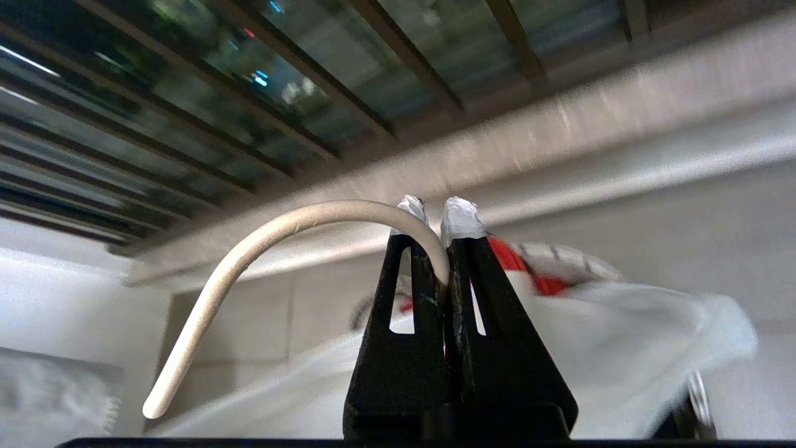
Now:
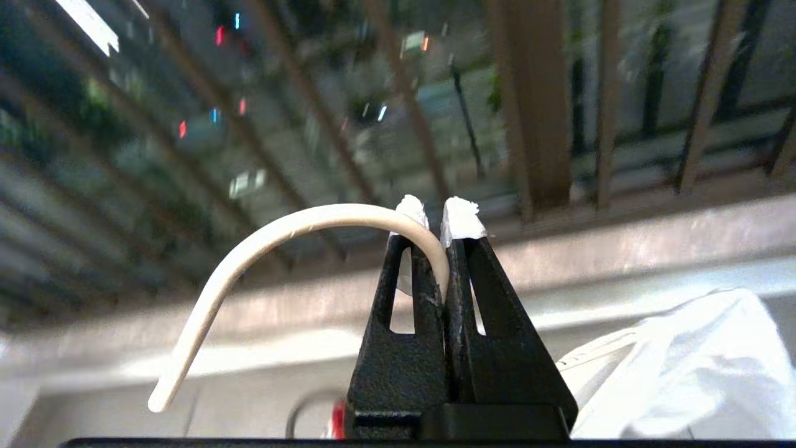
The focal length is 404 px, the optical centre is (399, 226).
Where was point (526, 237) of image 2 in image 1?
[634, 63]
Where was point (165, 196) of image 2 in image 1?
[177, 96]
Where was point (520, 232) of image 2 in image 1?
[625, 57]
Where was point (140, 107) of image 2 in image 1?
out of view
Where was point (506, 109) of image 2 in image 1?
out of view
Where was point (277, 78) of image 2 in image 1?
out of view
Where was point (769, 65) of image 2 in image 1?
out of view
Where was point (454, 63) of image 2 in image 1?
out of view
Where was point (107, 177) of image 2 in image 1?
[108, 85]
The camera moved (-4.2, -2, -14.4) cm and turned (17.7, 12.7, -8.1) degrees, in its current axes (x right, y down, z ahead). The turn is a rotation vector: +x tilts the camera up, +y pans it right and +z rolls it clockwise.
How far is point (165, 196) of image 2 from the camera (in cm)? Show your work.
In image 1: (177, 96)
Lens distortion: small
Without the rotation = (177, 96) rotated by (-17.7, -12.7, 8.1) degrees = (78, 177)
Shift in x = 78 - 165 = -87 px
Pixels from centre = 78 - 399 = -321 px
Depth = (focal length · move right - pixels from centre · move ahead) / shift = (404 · (-4.2) - (-321) · (-14.4)) / (-87) = (-1696.8 - 4622.4) / (-87) = -6319.2 / (-87) = 72.6 cm
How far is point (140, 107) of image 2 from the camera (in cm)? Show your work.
In image 1: out of view, so can't triangulate
Estimated depth ≈ 57.6 cm
